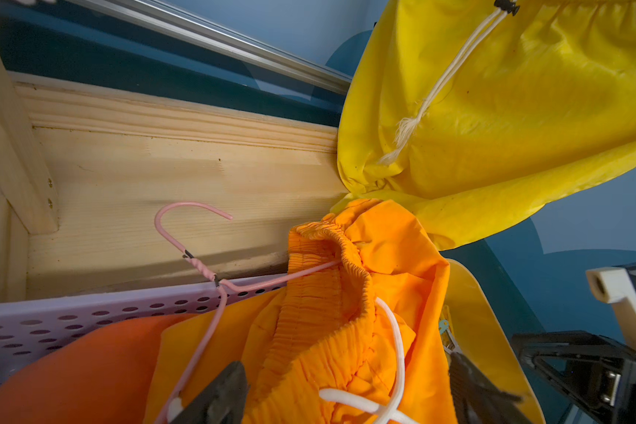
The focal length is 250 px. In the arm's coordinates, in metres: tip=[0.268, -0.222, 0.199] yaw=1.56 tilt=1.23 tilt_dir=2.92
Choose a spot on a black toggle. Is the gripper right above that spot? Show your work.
Black toggle: at (505, 4)
Where the gripper would land: (242, 410)
Gap right in the image ≈ 0.110 m
Gap up in the image ≈ 0.282 m
Image right, in the arm's axes = (cos(yaw), sin(yaw)) = (cos(1.56), sin(1.56)) = (0.011, 1.000)
Image up, in the arm's axes = (-sin(yaw), cos(yaw)) = (-1.000, 0.011)
Move = gap right * image right + gap up * image up = 0.110 * (0.011, 1.000) + 0.282 * (-1.000, 0.011) = (-0.281, 0.113) m
New position = tip + move = (0.268, -0.222) + (-0.281, 0.113) = (-0.013, -0.109) m
Distance to move = sqrt((-0.281)^2 + 0.113^2) = 0.303 m
Lined up (within 0.02 m)? 0.303 >= 0.02, so no
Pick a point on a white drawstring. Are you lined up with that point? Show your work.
White drawstring: at (449, 69)
Where the gripper would land: (242, 410)
Gap right in the image ≈ 0.107 m
Gap up in the image ≈ 0.286 m
Image right, in the arm's axes = (cos(yaw), sin(yaw)) = (cos(1.56), sin(1.56)) = (0.011, 1.000)
Image up, in the arm's axes = (-sin(yaw), cos(yaw)) = (-1.000, 0.011)
Move = gap right * image right + gap up * image up = 0.107 * (0.011, 1.000) + 0.286 * (-1.000, 0.011) = (-0.285, 0.110) m
New position = tip + move = (0.268, -0.222) + (-0.285, 0.110) = (-0.017, -0.112) m
Distance to move = sqrt((-0.285)^2 + 0.110^2) = 0.305 m
Lined up (within 0.02 m)? 0.305 >= 0.02, so no
